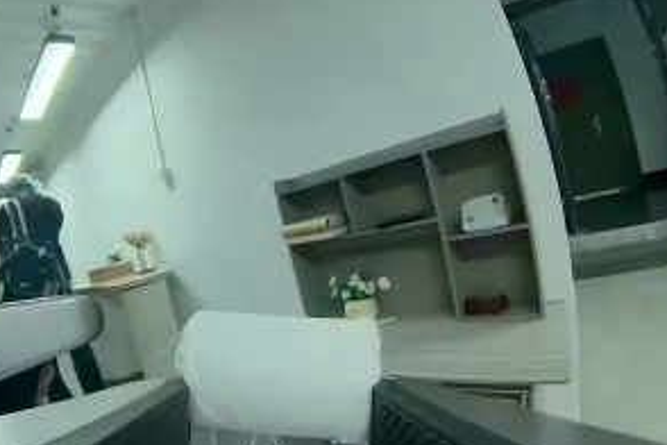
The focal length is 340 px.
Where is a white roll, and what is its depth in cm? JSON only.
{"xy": [259, 375], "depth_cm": 8.7}
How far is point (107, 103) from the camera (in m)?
2.442
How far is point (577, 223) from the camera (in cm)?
280.5
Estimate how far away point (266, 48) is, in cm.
142.8
